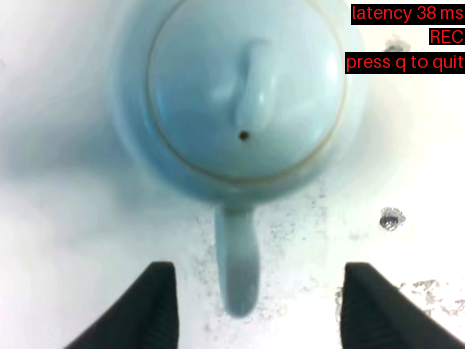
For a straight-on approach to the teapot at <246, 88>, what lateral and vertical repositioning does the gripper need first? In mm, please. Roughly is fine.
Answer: left by 4 millimetres, up by 50 millimetres
